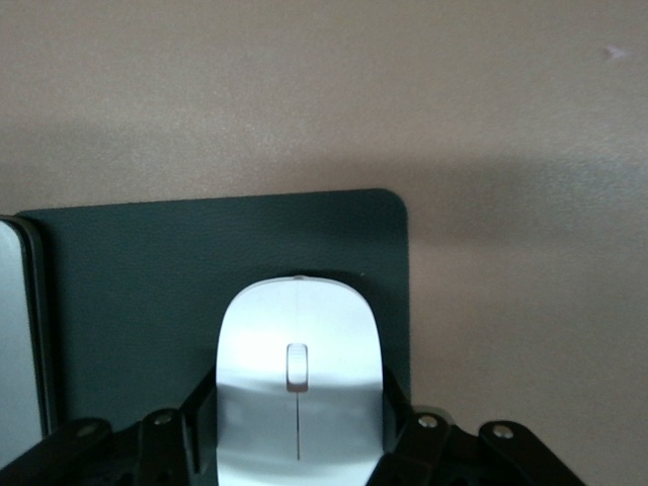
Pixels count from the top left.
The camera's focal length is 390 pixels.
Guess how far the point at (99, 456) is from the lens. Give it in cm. 10.3 cm
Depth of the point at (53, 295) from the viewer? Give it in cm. 16.0 cm
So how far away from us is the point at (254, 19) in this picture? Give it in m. 0.139 m
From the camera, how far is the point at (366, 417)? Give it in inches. 5.0 in
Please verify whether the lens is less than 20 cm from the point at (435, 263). Yep
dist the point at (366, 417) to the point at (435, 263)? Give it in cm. 6.1 cm
